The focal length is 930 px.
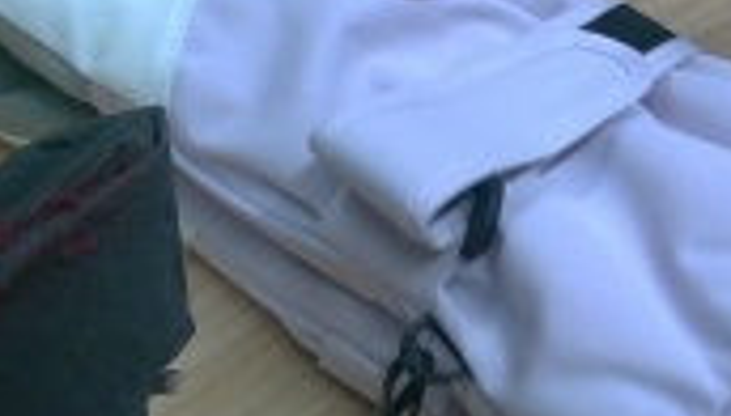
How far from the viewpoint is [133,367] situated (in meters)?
0.086

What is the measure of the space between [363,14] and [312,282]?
54 millimetres

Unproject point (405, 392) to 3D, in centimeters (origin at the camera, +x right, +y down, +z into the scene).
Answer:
(0.8, 3.2, 16.6)

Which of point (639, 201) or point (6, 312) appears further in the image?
point (639, 201)

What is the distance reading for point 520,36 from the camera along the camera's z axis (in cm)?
18.3

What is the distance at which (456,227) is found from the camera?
153 mm

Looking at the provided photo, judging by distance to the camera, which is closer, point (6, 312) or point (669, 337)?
point (6, 312)

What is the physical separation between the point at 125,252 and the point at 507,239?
8.5 centimetres

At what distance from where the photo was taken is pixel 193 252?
22.6cm

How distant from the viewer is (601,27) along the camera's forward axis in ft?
0.603

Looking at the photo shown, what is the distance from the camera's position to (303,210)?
0.179 metres

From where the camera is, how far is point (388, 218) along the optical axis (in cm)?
15.7

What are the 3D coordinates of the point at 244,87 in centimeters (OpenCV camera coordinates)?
(-2.3, -2.4, 18.7)

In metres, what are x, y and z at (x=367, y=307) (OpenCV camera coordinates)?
(0.001, 0.018, 0.178)

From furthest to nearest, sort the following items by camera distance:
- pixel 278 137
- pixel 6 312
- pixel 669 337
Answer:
1. pixel 278 137
2. pixel 669 337
3. pixel 6 312

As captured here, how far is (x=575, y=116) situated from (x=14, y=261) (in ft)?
0.374

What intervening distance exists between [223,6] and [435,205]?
72mm

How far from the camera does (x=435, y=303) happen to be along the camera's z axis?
6.25 inches

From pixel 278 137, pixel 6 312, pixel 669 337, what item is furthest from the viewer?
pixel 278 137

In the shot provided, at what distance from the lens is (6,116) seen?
0.732ft

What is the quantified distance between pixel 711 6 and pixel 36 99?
0.235 metres

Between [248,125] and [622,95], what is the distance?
72 mm
